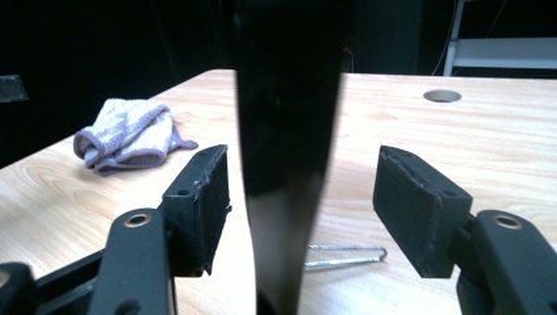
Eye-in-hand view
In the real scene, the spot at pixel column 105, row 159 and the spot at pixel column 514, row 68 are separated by 1.952 m, point to point.
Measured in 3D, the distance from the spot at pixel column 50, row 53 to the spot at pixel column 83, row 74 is 0.113 m.
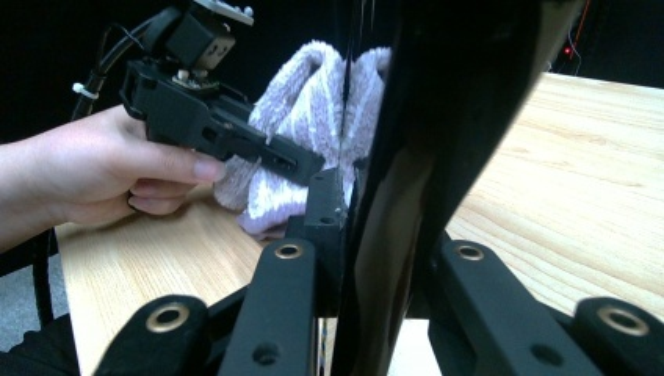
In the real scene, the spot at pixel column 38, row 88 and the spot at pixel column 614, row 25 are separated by 2.004 m, point to point.
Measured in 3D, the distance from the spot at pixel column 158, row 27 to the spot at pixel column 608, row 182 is 0.337 m.
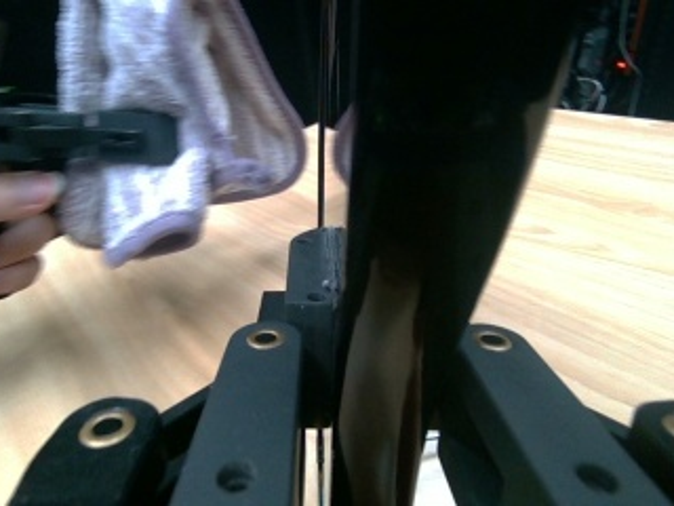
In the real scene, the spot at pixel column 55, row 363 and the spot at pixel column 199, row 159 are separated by 0.163 m, point to point.
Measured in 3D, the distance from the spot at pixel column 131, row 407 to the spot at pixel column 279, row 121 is 0.214 m.
